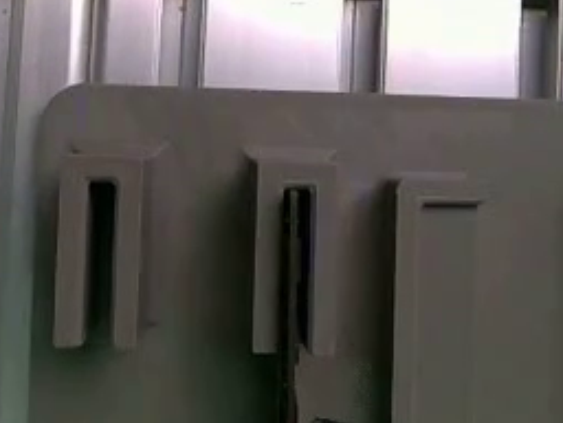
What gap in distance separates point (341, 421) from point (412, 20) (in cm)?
8.7

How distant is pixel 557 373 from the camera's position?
0.192m

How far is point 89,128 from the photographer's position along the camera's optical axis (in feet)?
0.592

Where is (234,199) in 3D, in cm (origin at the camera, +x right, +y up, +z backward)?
(-1.0, 0.3, -18.4)

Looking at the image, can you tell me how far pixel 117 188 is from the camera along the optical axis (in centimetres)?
16.0

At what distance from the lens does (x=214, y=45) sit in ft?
0.611

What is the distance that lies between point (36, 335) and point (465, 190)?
9.3cm

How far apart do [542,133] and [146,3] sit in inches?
3.52

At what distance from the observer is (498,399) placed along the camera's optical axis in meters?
0.192

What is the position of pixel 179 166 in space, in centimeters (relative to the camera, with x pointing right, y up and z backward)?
(-2.2, 1.0, -18.2)

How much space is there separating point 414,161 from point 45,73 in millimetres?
81

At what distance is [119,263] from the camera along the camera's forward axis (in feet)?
0.526

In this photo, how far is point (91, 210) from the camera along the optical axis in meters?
0.160

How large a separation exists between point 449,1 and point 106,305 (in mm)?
98

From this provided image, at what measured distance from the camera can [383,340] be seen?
0.187m

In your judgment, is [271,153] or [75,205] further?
[271,153]

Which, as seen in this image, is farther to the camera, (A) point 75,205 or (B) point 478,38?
(B) point 478,38

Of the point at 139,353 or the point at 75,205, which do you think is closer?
the point at 75,205

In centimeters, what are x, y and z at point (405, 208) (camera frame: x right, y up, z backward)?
(2.5, 0.1, -17.7)

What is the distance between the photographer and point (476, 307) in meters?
0.182

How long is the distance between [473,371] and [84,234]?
8.2cm
